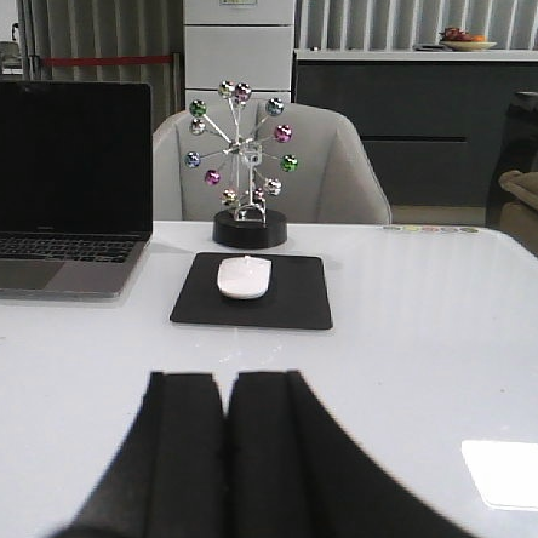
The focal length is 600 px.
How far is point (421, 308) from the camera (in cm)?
62.7
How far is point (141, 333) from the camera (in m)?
0.574
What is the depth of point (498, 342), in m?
0.559
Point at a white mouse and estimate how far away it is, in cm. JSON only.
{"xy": [244, 278], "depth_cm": 64.3}
